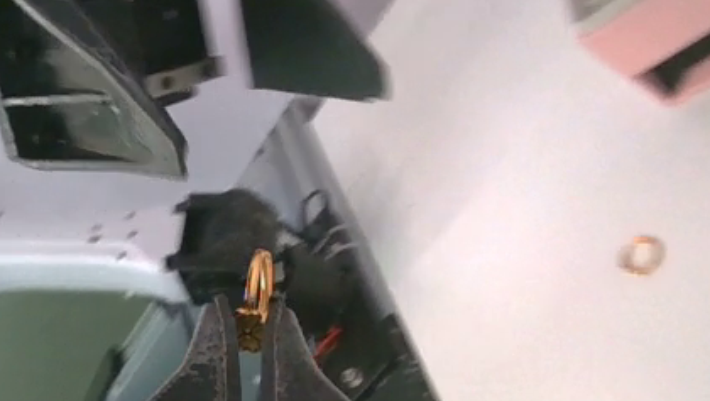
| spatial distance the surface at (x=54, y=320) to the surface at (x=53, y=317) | 0.6 centimetres |
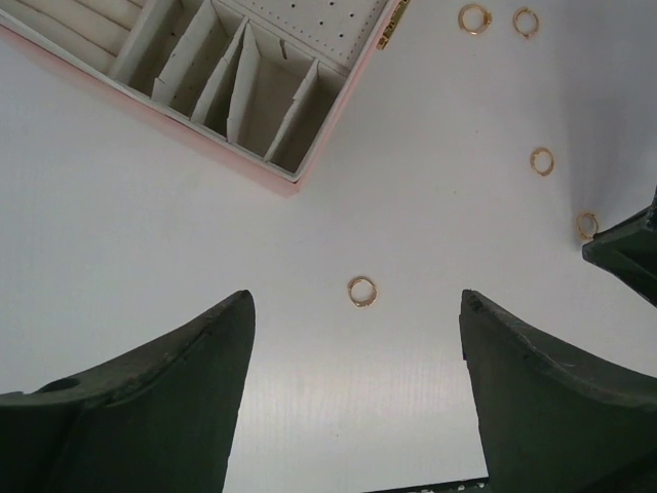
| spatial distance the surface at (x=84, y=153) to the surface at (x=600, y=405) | 30.8 centimetres |
